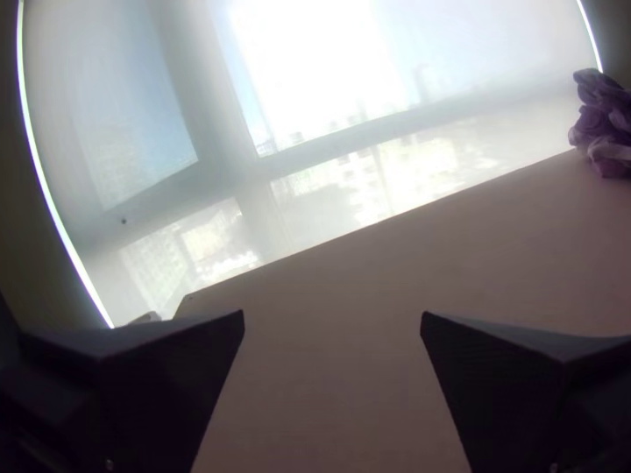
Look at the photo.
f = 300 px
What's the 3D distance the surface at x=152, y=131 to the surface at x=347, y=392? Reply in plain English. Roughly 68.7 centimeters.
Is the camera more than 30 centimeters away from the surface at x=152, y=131? Yes
For this photo, is the surface at x=352, y=407 or the surface at x=450, y=48 closer to the camera? Reply in plain English. I'd say the surface at x=352, y=407.
Please report the distance between the lens and the surface at x=96, y=95. Reply in plain English. The depth is 56.3 centimeters.
How far back from the lens is the surface at x=270, y=81? Reply in plain English. The camera is 62.4 centimeters from the surface at x=270, y=81.
